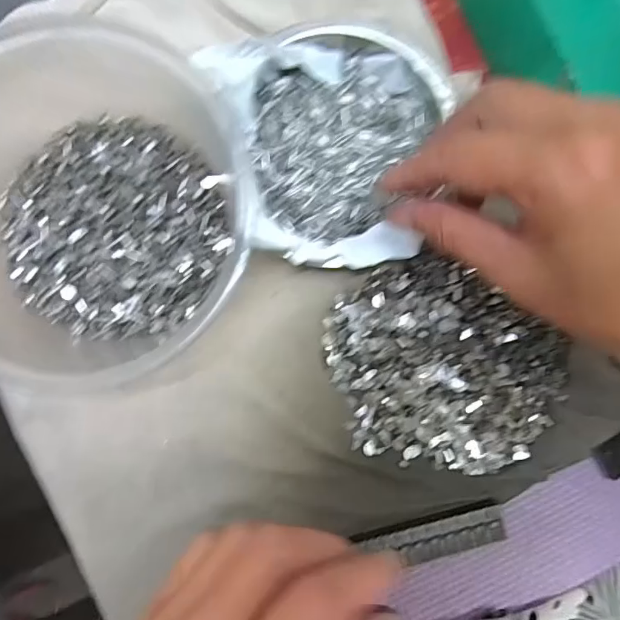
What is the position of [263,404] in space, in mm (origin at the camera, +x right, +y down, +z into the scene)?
(-24, 49, 244)

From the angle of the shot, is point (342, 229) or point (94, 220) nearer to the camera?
point (94, 220)

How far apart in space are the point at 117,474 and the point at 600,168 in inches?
9.47

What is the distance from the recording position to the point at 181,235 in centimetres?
23.2

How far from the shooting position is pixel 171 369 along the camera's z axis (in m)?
0.241

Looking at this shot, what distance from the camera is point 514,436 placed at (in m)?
0.248

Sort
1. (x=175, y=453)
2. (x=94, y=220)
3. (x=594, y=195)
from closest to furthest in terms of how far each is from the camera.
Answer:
(x=594, y=195), (x=94, y=220), (x=175, y=453)

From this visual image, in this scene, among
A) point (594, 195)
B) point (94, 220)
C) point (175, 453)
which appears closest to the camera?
point (594, 195)

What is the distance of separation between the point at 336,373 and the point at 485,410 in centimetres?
7.9

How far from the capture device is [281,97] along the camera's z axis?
25.4cm

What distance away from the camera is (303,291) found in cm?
25.2

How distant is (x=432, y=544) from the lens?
0.239 m

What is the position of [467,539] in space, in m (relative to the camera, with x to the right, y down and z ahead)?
(0.079, 0.115, 0.240)

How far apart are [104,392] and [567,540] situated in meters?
0.255

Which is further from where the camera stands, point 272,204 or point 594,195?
point 272,204

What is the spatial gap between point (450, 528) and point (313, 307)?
0.431 feet

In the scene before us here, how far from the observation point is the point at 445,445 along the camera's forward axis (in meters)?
0.247

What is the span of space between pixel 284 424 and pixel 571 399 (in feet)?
0.500

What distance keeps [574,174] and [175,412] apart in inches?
7.83

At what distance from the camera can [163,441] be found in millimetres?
239

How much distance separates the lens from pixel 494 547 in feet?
0.825

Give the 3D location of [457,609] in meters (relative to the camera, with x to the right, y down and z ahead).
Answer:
(0.077, 0.156, 0.249)

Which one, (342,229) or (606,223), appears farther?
(342,229)
